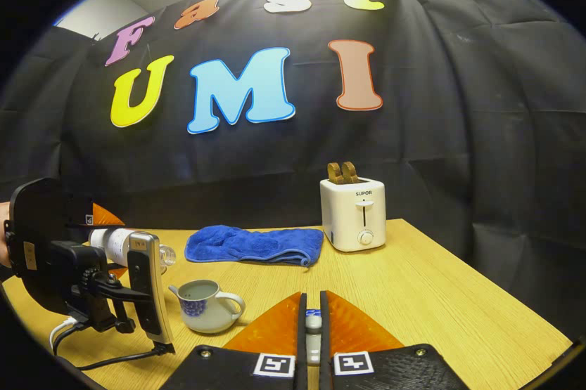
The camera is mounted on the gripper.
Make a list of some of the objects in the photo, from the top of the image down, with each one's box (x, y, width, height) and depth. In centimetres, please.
orange letter: [329, 39, 54, 71], 63.6 cm
blue letter: [187, 47, 108, 87], 60.9 cm
white toaster: [320, 178, 66, 74], 46.3 cm
blue towel: [184, 225, 140, 42], 45.8 cm
white ceramic mug: [169, 280, 77, 54], 21.8 cm

